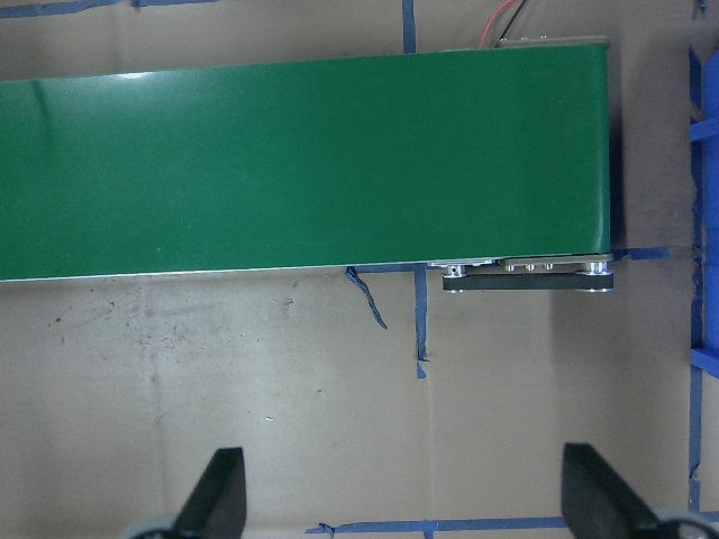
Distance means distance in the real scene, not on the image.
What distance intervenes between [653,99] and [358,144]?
259 millimetres

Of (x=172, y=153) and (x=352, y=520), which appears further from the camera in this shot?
(x=352, y=520)

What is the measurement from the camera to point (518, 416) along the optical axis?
469 millimetres

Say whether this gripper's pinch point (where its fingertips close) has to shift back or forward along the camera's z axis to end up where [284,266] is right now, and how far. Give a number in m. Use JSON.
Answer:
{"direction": "forward", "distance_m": 0.232}

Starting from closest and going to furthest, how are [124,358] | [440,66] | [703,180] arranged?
[440,66] < [703,180] < [124,358]

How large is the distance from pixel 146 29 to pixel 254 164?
18.0 cm

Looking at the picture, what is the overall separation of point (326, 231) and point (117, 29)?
10.56 inches

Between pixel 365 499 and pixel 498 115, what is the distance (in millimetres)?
353

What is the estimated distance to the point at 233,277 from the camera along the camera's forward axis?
0.47 metres

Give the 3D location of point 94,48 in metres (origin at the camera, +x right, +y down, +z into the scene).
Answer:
(-0.234, -0.194, 0.457)

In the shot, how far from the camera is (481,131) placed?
382 millimetres

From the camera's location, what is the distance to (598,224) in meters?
0.38

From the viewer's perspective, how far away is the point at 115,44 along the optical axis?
456 mm

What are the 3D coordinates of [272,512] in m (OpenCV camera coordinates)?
(-0.083, 0.227, 0.487)

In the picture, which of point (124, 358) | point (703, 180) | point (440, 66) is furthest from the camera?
point (124, 358)

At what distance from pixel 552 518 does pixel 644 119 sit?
0.36 metres

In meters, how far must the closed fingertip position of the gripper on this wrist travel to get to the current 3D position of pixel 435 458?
0.34

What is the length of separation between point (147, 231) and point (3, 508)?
0.33 meters

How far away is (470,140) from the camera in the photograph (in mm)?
383

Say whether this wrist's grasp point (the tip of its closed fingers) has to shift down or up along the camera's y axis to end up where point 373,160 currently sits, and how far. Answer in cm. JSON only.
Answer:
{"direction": "up", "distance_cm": 13.9}

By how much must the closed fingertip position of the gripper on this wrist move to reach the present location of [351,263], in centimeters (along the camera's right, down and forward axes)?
(-2.0, -6.2, 23.1)

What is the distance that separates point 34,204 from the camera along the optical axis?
1.308 feet

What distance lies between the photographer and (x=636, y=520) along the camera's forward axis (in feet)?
0.36

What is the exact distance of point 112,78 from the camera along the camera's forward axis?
0.39 m

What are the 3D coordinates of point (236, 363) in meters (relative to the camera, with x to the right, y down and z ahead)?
(-0.114, 0.086, 0.477)

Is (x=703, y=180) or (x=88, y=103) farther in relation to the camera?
(x=703, y=180)
